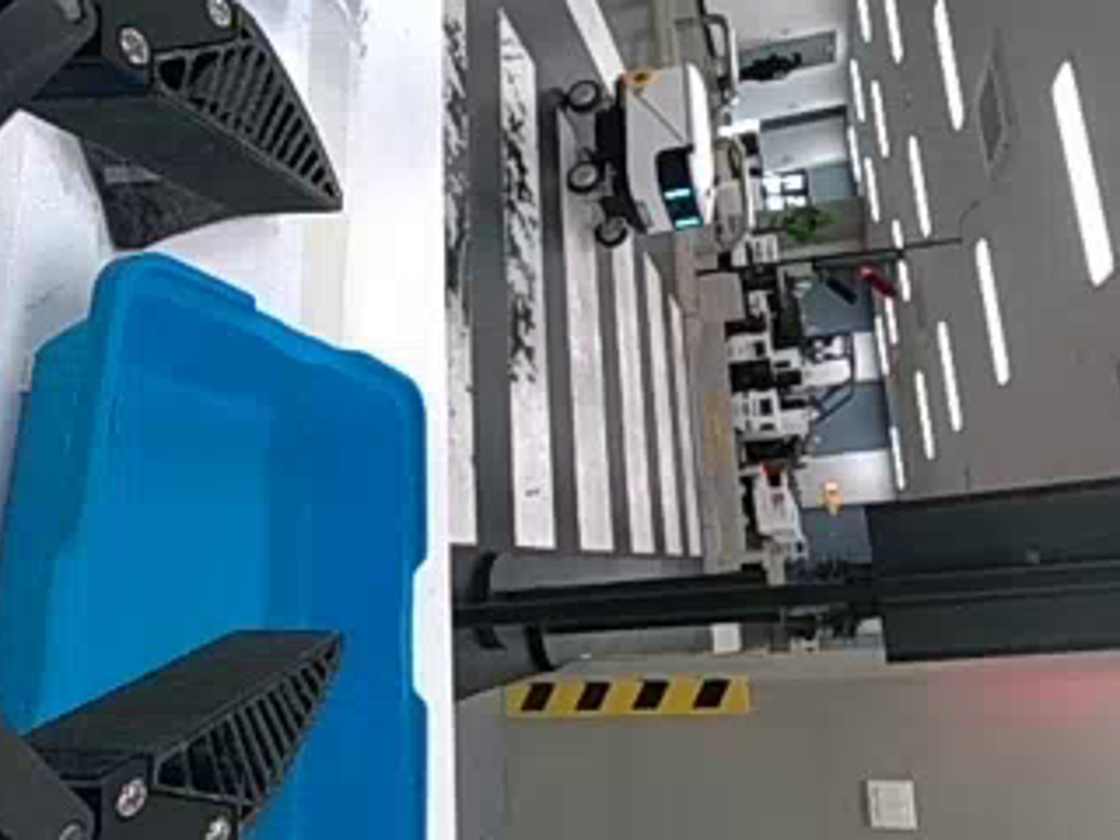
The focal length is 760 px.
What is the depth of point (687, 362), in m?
7.221
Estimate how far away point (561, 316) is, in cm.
364.5
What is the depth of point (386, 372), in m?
0.489
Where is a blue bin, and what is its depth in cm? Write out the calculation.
Location: (215, 498)
Edge pixels: (5, 547), (425, 547)
Apparent size = 425 − 5 = 420 px
Actual size ≈ 22.6 cm
Distance = focal length × actual size / apparent size = 760 × 22.6 / 420 = 40.9 cm
